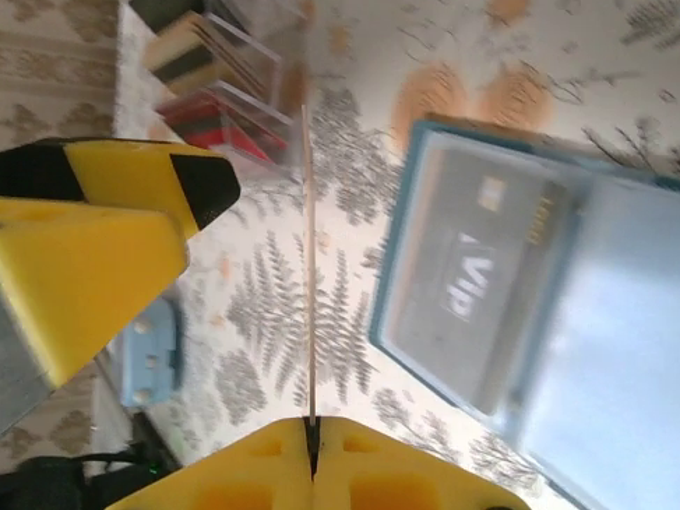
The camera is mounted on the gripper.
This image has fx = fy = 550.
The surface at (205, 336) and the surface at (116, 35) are 0.448 metres apart.
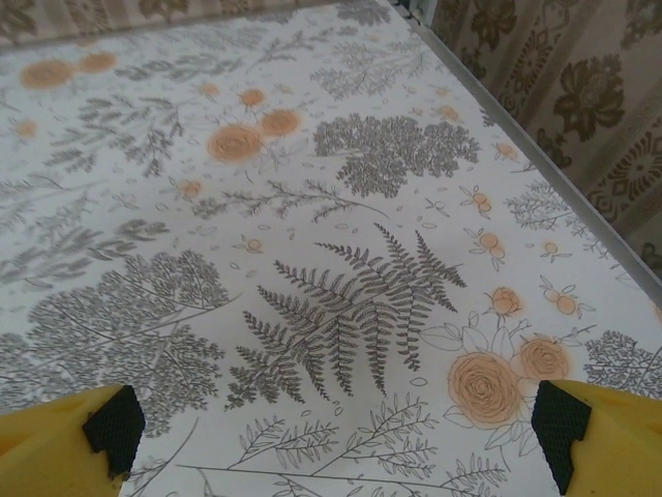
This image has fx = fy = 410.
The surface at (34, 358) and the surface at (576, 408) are 0.248 metres apart.
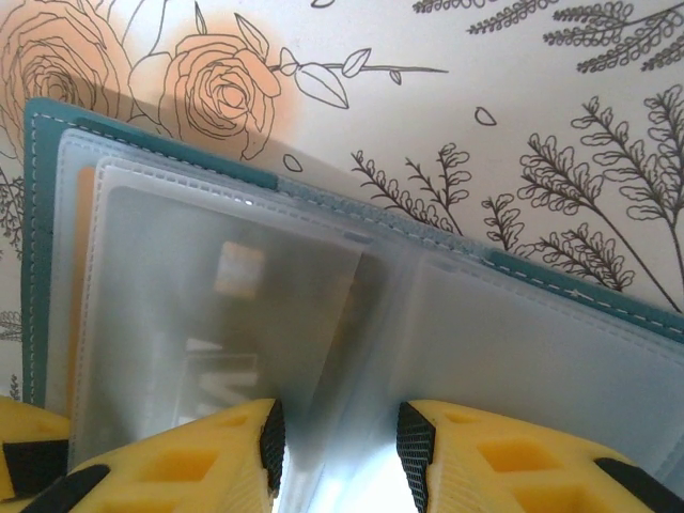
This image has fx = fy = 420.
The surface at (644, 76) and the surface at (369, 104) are 0.045 metres apart.
